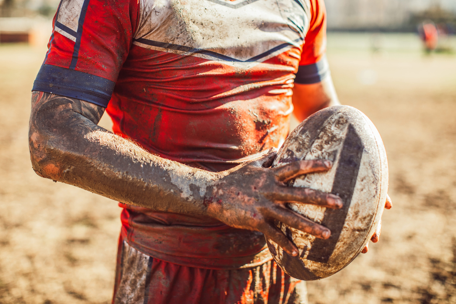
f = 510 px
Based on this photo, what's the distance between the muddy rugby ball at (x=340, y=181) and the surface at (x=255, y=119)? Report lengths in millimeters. 206 millimeters
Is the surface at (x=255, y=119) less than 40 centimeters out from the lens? no
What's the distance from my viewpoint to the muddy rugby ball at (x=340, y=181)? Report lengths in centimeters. 75.8 centimeters
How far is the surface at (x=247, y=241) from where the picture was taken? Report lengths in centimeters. 90.2 centimeters
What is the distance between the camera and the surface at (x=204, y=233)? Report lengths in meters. 0.871 meters
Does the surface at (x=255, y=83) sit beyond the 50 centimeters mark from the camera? yes
